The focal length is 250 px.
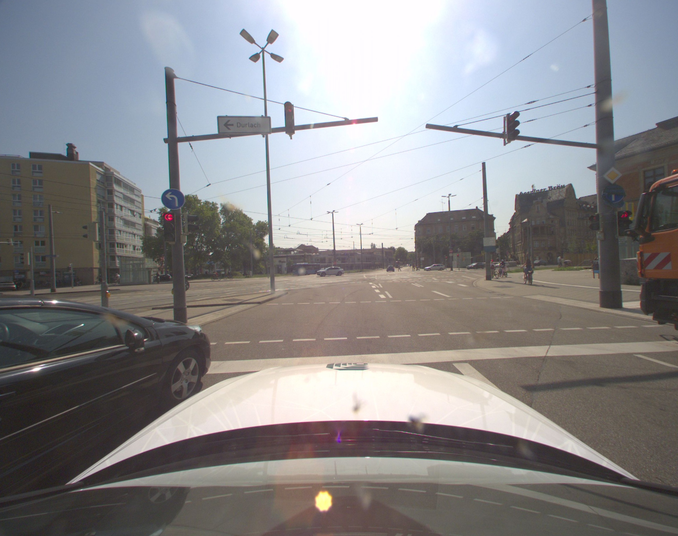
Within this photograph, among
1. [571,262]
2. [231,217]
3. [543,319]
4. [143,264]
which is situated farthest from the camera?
[231,217]

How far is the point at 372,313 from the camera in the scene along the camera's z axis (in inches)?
330

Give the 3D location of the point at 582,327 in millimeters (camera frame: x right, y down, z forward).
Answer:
(5731, 1442, 6096)

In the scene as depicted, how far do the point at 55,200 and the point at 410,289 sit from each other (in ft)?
214

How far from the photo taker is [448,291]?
1543cm

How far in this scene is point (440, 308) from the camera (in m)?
9.16

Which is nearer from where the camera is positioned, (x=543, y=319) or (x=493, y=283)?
(x=543, y=319)

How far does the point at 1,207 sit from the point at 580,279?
80.8 m

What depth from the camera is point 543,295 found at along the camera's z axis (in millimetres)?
11886

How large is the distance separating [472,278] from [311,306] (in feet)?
67.5

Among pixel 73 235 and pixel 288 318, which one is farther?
pixel 73 235

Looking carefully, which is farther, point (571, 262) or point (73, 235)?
point (73, 235)

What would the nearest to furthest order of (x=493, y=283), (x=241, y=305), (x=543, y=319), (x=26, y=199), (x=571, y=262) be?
(x=543, y=319)
(x=241, y=305)
(x=493, y=283)
(x=571, y=262)
(x=26, y=199)

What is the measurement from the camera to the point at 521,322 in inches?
264

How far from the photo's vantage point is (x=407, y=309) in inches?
358

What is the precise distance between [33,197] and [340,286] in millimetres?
62500

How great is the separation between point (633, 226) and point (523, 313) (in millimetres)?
4080

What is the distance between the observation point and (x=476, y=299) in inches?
457

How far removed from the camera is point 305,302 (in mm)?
11850

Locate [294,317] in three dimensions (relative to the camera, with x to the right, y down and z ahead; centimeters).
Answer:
(-153, 158, 796)

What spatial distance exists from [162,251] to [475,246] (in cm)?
8277

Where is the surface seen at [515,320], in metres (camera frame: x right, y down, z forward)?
(4.70, 1.47, 6.92)

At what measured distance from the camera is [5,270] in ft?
145
